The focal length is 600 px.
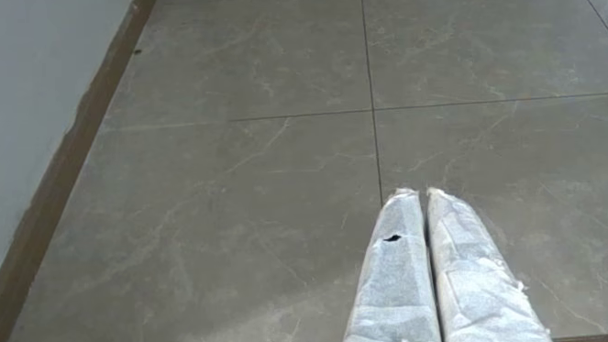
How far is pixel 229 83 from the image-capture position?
1456mm

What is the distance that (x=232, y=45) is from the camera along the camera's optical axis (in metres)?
1.60

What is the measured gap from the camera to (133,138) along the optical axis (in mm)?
1328

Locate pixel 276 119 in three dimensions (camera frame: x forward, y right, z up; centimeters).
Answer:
(132.2, -5.7, 10.6)

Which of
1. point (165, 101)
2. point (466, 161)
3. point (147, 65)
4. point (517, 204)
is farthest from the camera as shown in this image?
point (147, 65)

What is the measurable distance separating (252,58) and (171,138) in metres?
0.34

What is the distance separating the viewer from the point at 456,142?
1.19 meters

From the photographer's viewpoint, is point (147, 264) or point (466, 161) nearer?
point (147, 264)

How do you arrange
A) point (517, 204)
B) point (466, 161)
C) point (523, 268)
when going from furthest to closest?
point (466, 161) → point (517, 204) → point (523, 268)

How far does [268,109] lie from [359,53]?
11.69 inches

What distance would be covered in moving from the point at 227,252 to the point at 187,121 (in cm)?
41.8

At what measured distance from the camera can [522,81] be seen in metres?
1.33

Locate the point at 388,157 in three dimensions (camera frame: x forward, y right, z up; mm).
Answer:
(1179, 167, 25)

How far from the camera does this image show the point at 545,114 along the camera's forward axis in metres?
1.23

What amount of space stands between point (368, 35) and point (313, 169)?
53.5 cm

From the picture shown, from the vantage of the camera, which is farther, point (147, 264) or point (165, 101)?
point (165, 101)

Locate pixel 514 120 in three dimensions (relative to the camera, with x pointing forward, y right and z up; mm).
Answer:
(1226, 438, 105)

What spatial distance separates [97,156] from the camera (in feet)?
4.25

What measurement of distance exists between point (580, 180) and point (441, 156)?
0.27 m

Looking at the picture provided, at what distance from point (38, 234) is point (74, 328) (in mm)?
212

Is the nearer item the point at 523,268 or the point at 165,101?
the point at 523,268

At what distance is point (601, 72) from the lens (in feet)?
4.35

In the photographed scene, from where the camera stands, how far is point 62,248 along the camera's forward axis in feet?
3.58
